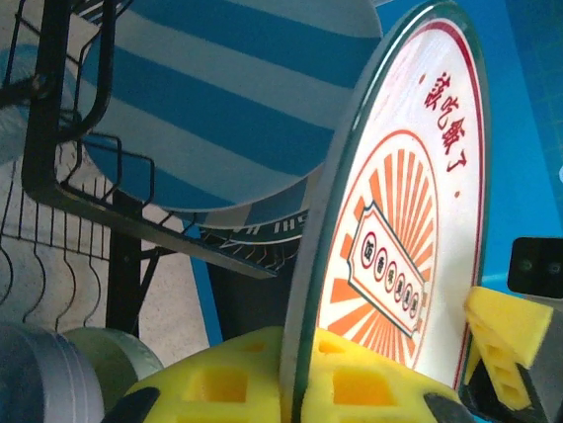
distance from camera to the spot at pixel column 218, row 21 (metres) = 0.257
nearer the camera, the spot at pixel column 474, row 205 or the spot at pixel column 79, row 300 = spot at pixel column 474, row 205
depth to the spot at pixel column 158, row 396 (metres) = 0.061
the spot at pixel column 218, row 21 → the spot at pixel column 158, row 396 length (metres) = 0.252
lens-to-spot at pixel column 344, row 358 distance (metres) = 0.074
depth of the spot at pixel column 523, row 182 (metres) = 0.580
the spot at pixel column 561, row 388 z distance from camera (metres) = 0.188
